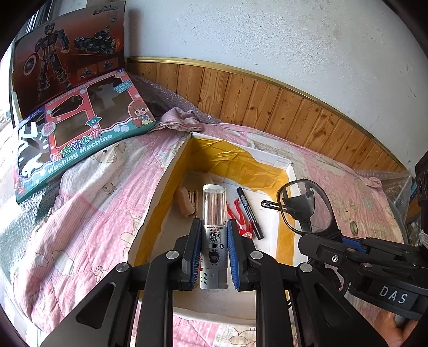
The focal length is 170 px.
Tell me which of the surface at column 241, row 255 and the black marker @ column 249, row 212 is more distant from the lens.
The black marker @ column 249, row 212

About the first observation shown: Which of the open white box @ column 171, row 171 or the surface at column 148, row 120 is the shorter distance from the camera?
The open white box @ column 171, row 171

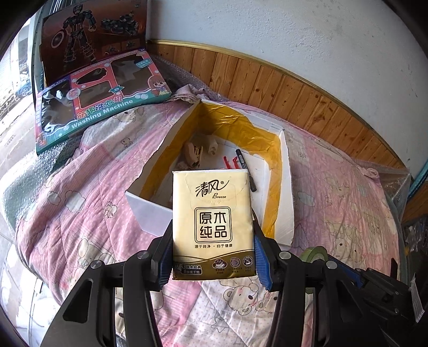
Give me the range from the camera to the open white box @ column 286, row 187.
Approximately 10.4 in

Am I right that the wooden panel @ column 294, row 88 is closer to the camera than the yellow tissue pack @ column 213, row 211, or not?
No

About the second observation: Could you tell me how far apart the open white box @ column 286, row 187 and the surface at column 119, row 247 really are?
Approximately 12.3 in

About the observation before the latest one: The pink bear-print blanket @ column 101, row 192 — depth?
Approximately 12.3 in

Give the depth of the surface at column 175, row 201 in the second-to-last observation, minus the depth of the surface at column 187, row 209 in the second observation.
8.9 in

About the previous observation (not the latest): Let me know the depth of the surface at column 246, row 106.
Approximately 21.9 in

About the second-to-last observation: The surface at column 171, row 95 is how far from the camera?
Approximately 21.6 in

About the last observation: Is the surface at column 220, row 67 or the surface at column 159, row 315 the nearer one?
The surface at column 159, row 315

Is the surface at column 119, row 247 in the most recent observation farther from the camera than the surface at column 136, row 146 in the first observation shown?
No

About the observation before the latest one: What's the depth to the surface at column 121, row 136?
Approximately 14.8 in

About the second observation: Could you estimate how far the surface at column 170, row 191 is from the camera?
Approximately 13.2 in

